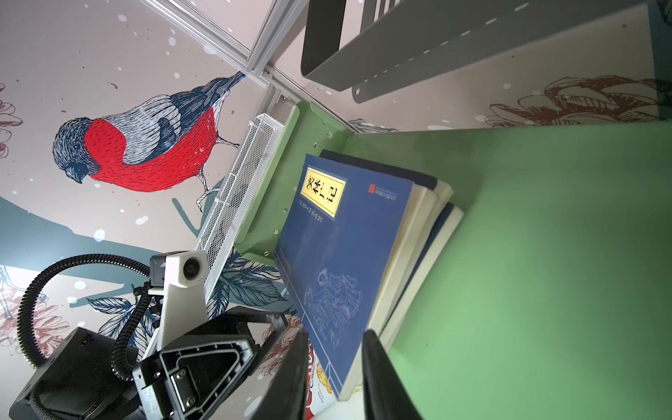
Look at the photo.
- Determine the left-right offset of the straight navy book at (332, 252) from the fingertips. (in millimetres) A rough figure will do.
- 3mm left
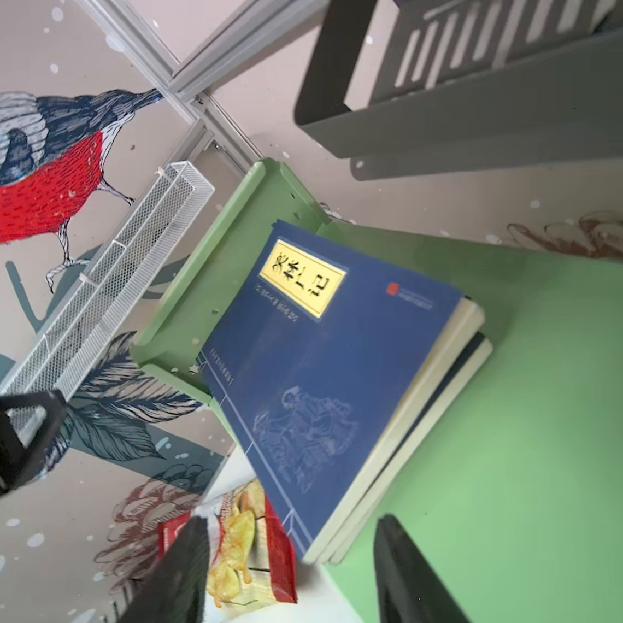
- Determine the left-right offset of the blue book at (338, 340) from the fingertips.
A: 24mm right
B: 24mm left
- A
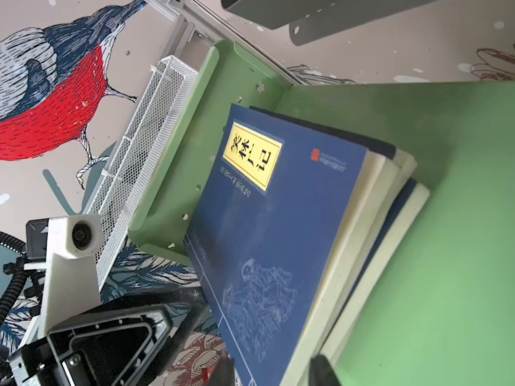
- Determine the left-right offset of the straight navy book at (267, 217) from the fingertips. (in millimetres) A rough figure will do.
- 3mm left
